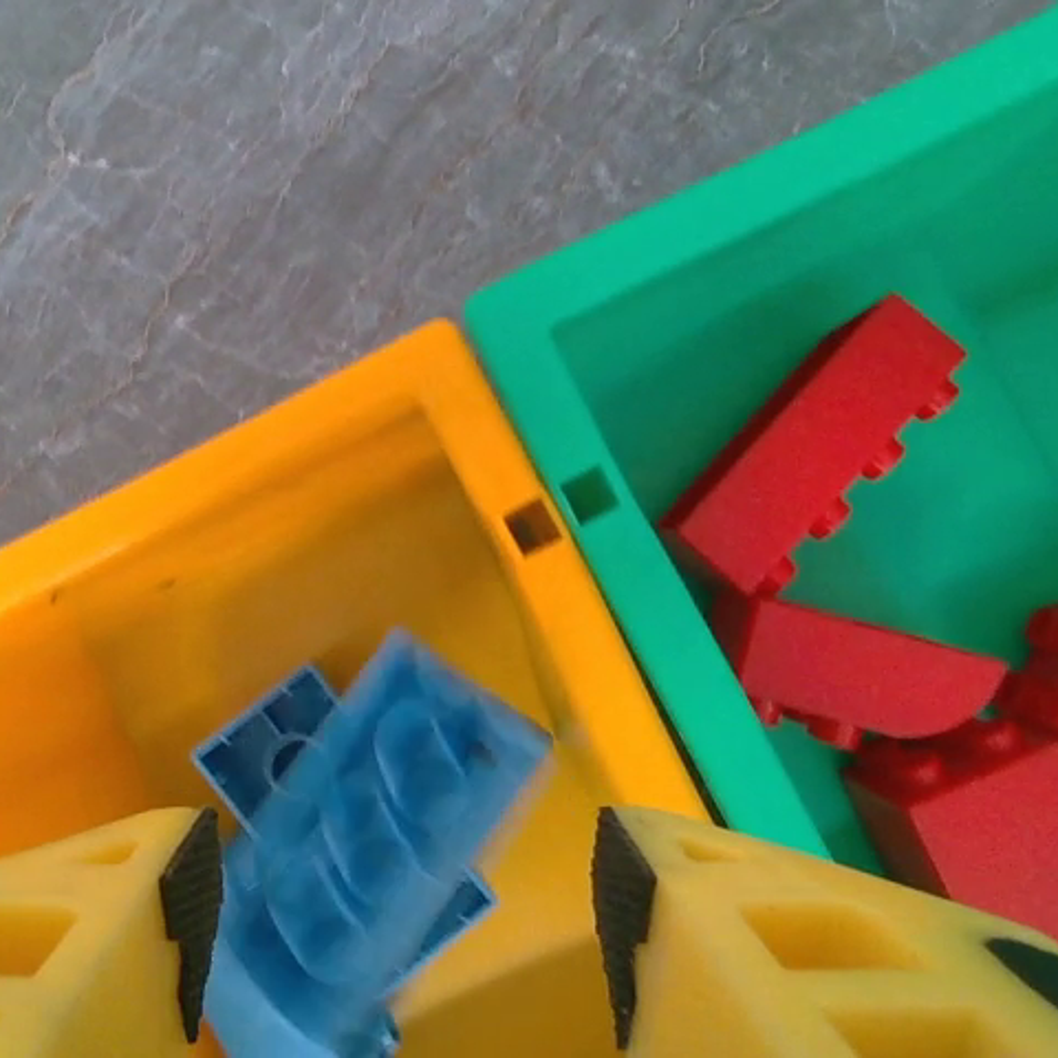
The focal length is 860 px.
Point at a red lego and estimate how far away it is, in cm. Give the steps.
Position in the image: (827, 428)
Edges: (707, 568), (932, 322)
Apparent size = √((932 - 707)² + (568 - 322)²) = 333 px
Physical size ≈ 6.5 cm
Depth = focal length × physical size / apparent size = 860 × 6.5 / 333 = 16.8 cm
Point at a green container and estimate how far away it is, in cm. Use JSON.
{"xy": [774, 270], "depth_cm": 15.8}
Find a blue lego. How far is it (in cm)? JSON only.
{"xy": [373, 816], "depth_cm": 14.9}
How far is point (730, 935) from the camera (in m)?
0.064
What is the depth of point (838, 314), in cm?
19.3
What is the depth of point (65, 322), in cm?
21.9
